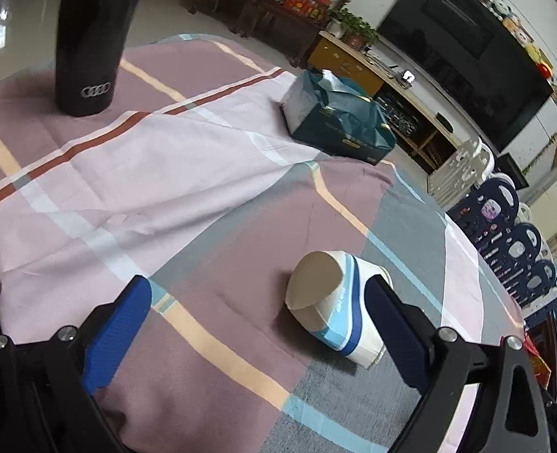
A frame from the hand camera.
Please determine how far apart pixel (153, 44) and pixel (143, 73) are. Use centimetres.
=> The 3D distance between pixel (153, 44) and pixel (143, 73) comes to 10.3 centimetres.
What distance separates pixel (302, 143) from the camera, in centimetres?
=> Pixel (302, 143) has a depth from the camera of 34.1 centimetres.
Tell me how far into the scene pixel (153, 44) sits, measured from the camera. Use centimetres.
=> The estimated depth of pixel (153, 44) from the camera is 31.7 centimetres.
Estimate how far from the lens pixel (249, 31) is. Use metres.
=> From the viewpoint of this photo, pixel (249, 31) is 1.934 metres away.
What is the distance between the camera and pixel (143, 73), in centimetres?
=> Pixel (143, 73) is at a depth of 27.1 centimetres.
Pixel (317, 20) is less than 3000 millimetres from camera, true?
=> yes
